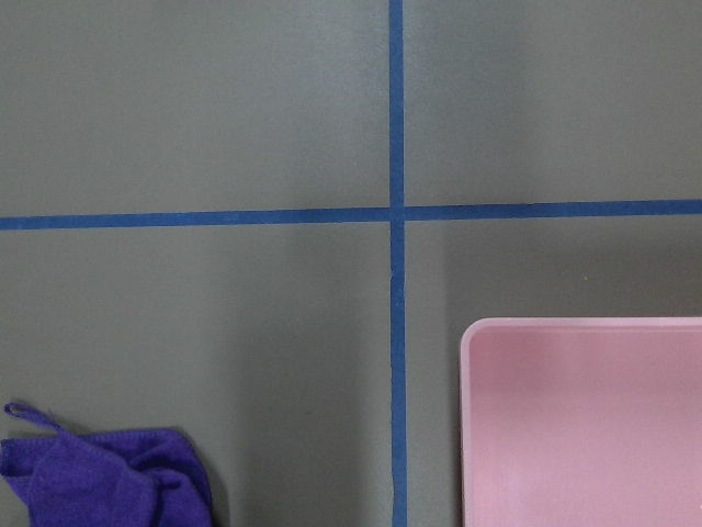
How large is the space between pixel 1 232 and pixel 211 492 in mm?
252

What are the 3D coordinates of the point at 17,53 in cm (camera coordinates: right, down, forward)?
(-26.4, -16.4, 39.7)

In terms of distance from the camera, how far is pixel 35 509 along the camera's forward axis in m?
0.362

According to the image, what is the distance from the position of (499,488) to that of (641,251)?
0.181 meters

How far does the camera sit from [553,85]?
13.82 inches

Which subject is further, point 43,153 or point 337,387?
point 43,153

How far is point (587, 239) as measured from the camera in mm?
341

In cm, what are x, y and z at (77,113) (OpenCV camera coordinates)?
(-21.0, -11.3, 38.7)

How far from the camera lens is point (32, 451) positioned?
37.2cm

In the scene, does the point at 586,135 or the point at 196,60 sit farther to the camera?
the point at 196,60

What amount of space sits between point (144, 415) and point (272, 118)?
0.235 m

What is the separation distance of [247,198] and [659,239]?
0.284 metres

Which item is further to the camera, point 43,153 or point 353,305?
point 43,153

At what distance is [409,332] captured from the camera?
0.348 m

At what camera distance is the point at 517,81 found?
13.93 inches

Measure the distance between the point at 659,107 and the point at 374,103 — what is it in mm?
193

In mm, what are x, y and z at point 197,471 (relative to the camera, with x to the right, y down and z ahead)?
(-108, 146, 354)

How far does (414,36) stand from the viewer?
1.196 feet

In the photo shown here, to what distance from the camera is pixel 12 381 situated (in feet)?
1.241

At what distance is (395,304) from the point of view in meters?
0.351

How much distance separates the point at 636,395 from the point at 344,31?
319 millimetres
